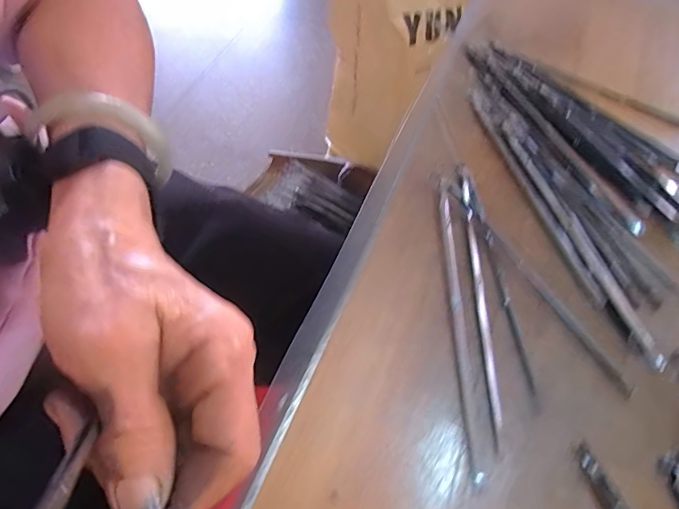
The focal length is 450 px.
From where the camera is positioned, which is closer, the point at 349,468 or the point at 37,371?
the point at 349,468

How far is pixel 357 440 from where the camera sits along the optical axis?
0.216 m

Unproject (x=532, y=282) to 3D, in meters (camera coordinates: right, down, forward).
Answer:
(0.114, 0.016, 0.259)

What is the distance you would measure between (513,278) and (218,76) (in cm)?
131.8

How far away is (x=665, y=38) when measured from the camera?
0.433 metres

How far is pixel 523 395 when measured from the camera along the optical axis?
22.7 centimetres

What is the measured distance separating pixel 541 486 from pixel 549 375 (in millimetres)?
55

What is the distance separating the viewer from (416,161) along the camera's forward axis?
0.317 m

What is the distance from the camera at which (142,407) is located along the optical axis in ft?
0.493

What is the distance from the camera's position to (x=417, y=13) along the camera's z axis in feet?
2.287

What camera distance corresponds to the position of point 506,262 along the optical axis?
264 millimetres

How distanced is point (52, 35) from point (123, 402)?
20.5cm

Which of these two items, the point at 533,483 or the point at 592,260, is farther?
the point at 592,260

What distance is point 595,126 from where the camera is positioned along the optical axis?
32.7 centimetres

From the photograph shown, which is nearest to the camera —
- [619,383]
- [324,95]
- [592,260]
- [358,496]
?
[358,496]

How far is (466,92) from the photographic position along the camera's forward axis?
357 millimetres

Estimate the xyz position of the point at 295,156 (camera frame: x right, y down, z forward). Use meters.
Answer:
(-0.108, -0.242, 1.106)

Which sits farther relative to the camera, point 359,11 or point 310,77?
point 310,77

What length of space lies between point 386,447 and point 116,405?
0.410 ft

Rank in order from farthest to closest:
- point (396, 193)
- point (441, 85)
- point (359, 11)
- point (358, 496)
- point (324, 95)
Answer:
point (324, 95), point (359, 11), point (441, 85), point (396, 193), point (358, 496)

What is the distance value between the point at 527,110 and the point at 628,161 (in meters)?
0.080

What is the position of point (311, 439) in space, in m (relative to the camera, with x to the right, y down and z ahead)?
(-0.013, 0.089, 0.215)

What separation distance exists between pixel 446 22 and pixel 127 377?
2.433ft
